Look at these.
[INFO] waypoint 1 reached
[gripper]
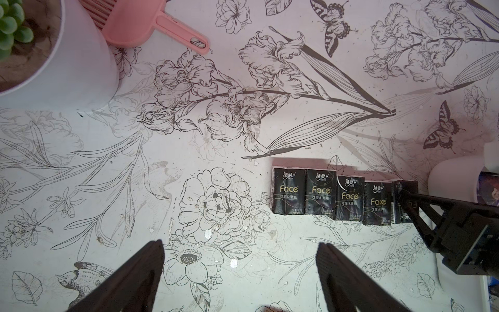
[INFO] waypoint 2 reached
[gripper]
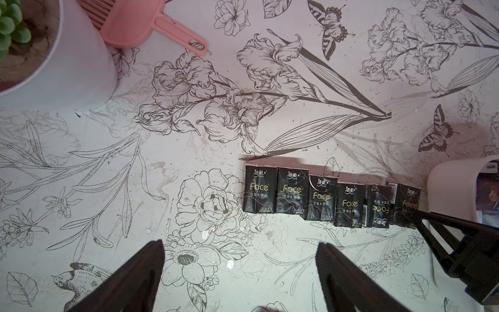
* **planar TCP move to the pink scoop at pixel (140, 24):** Left: 142 mm; up: 128 mm.
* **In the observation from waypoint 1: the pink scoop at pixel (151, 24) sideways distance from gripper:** Left: 128 mm.
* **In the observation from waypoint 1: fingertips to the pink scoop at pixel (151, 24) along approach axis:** 235 mm.
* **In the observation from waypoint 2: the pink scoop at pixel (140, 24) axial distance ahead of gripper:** 232 mm.
